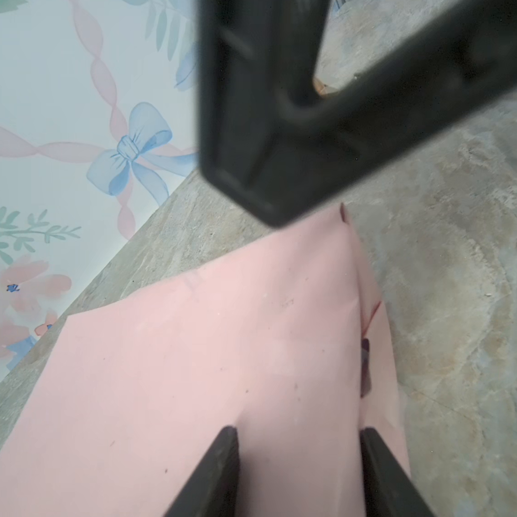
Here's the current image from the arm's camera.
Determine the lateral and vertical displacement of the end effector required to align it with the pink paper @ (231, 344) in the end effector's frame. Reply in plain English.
The end effector points straight at the pink paper after shifting 2.7 centimetres to the left and 0.5 centimetres up.
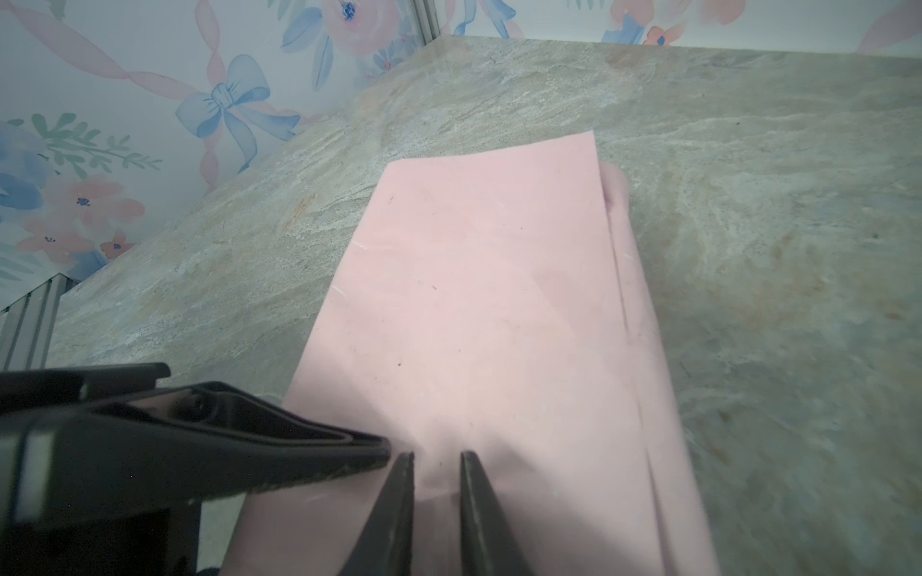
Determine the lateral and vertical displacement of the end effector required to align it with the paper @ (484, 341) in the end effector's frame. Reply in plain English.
The end effector points straight at the paper after shifting 1.9 centimetres to the right and 1.6 centimetres up.
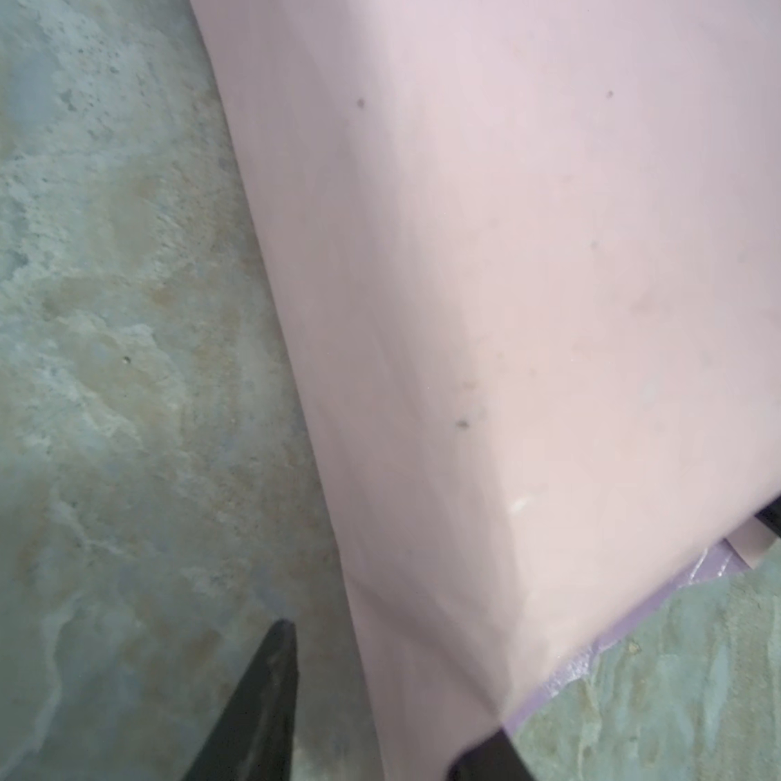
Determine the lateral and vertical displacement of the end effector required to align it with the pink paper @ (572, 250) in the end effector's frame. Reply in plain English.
The end effector points straight at the pink paper @ (572, 250) after shifting 3.4 centimetres to the right and 7.2 centimetres up.
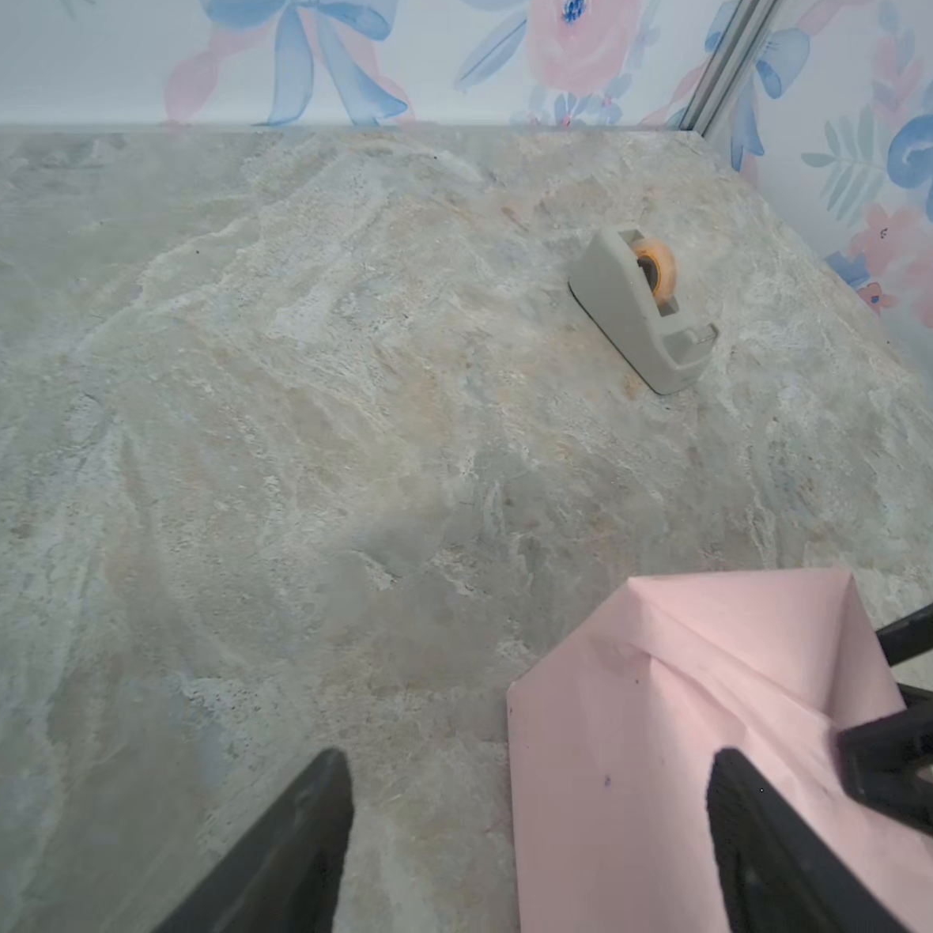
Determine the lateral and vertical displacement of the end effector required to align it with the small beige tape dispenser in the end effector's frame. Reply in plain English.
The end effector points straight at the small beige tape dispenser after shifting 6.7 centimetres to the right and 3.6 centimetres up.
